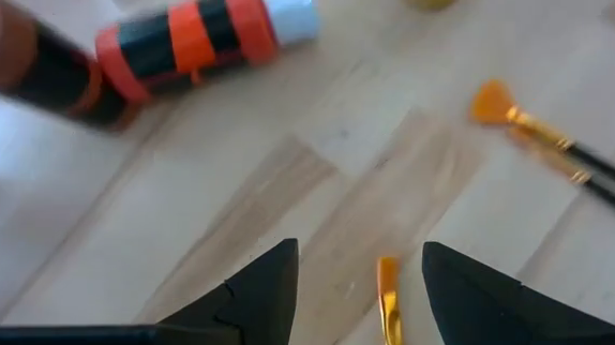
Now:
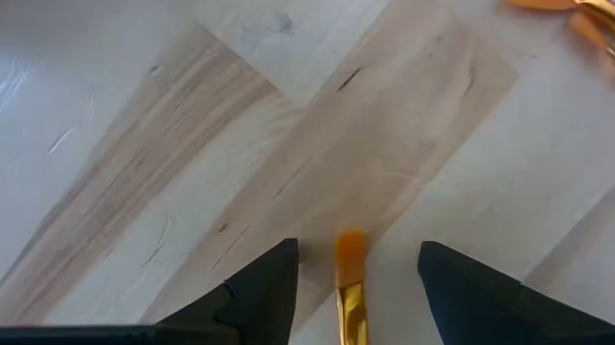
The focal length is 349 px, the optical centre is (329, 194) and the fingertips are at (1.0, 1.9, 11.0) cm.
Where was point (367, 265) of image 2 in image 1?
[399, 280]
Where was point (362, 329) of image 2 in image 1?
[398, 326]
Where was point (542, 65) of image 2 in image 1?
[497, 154]
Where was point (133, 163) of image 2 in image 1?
[249, 213]
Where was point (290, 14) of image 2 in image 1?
[346, 128]
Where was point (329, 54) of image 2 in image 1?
[369, 149]
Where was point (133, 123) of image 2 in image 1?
[249, 191]
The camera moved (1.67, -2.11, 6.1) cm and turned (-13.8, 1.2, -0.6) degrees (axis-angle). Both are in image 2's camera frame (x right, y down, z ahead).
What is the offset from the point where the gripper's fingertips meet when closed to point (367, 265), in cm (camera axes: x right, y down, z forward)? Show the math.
Match in image 1: (399, 280)
Lens distortion: small
Corrected for the turn = (399, 280) rotated by (13.8, -1.2, 0.6) degrees = (389, 195)
Shift in y = 195 − 265 = -70 px
Pixels from centre = 195 − 194 = 1 px
Depth = (focal length × move down − pixels from centre × move ahead) ÷ shift = (349 × (-2.11) − 1 × 6.1) ÷ (-70) = (-736.39 − 6.1) ÷ (-70) = -742.49 ÷ (-70) = 10.6 cm
Right of the camera = (x − centre x) × depth ÷ focal length = (367 − 329) × 10.6 ÷ 349 = 1.2 cm
Down from the camera = (y − centre y) × depth ÷ focal length = (265 − 194) × 10.6 ÷ 349 = 2.2 cm
From the fingertips = (right, down, depth) − fingertips = (1.2, 2.2, 10.6) − (1.0, 1.9, 11.0) = (0.2, 0.3, -0.4) cm
If I closed now, would that point be between the fingertips? yes
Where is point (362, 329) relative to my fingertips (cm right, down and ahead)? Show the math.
Match in image 1: (398, 326)
Lens distortion: small
Corrected for the turn = (398, 326) rotated by (13.8, -1.2, 0.6) degrees = (386, 237)
Shift in y = 237 − 329 = -92 px
Pixels from centre = 237 − 194 = 43 px
Depth = (focal length × move down − pixels from centre × move ahead) ÷ shift = (349 × (-2.11) − 43 × 6.1) ÷ (-92) = (-736.39 − 262.3) ÷ (-92) = -998.69 ÷ (-92) = 10.9 cm
Right of the camera = (x − centre x) × depth ÷ focal length = (362 − 329) × 10.9 ÷ 349 = 1.0 cm
Down from the camera = (y − centre y) × depth ÷ focal length = (329 − 194) × 10.9 ÷ 349 = 4.2 cm
From the fingertips = (right, down, depth) − fingertips = (1.0, 4.2, 10.9) − (1.0, 1.9, 11.0) = (0.0, 2.3, -0.1) cm
If I closed now, would that point be between the fingertips? no
